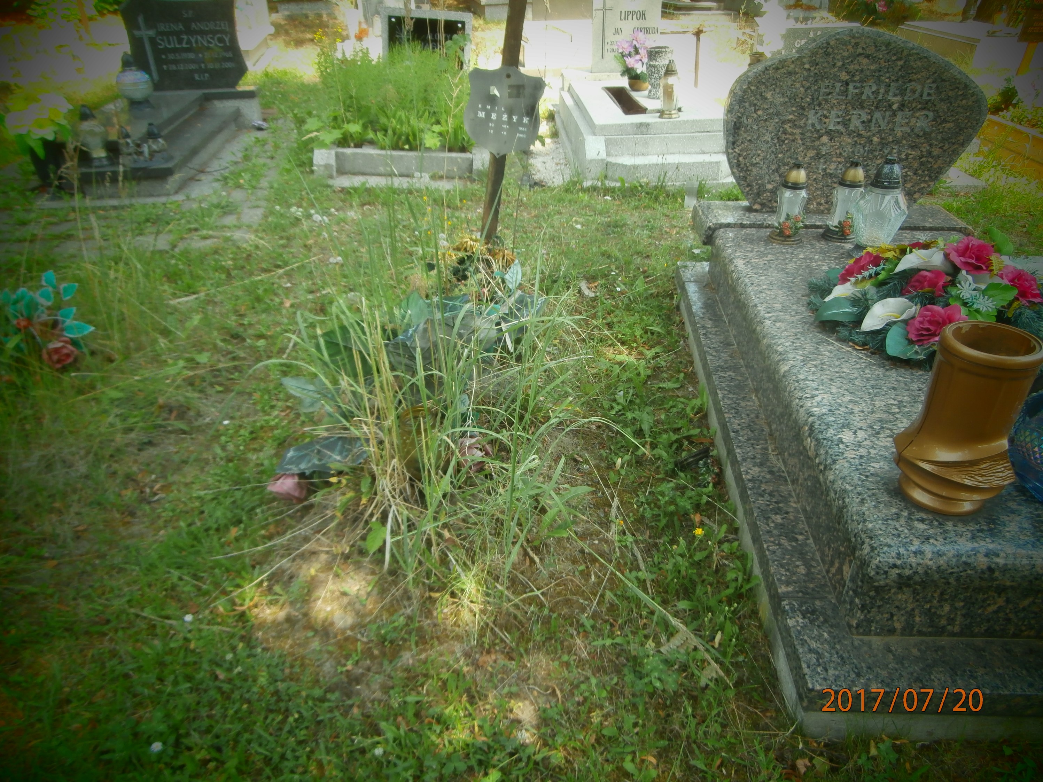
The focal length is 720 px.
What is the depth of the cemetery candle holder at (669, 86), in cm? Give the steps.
Endpoints: (670, 59), (670, 119)
Actual size ~ 31.7 cm
Size in pixels = 119 - 59 = 60 px
Distance = focal length * actual size / size in pixels = 720 * 31.7 / 60 = 380.4 cm
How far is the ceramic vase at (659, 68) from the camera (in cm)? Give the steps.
Endpoints: (660, 45), (657, 98)
Actual size ~ 31.1 cm
Size in pixels = sqrt((660 - 657)**2 + (98 - 45)**2) = 53 px
Distance = focal length * actual size / size in pixels = 720 * 31.1 / 53 = 422.5 cm
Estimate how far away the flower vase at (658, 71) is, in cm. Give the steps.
Endpoints: (660, 46), (657, 98)
Actual size ~ 31.0 cm
Size in pixels = sqrt((660 - 657)**2 + (98 - 46)**2) = 52 px
Distance = focal length * actual size / size in pixels = 720 * 31.0 / 52 = 429.2 cm
